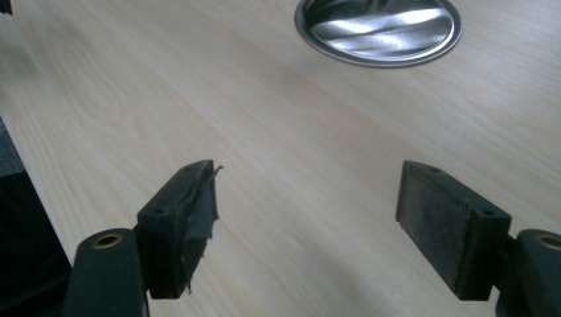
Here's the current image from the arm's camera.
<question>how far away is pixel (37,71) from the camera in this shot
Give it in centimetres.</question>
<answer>24.0</answer>
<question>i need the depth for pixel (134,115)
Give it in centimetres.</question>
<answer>20.6</answer>
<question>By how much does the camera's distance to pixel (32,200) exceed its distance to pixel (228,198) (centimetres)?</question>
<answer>11.2</answer>
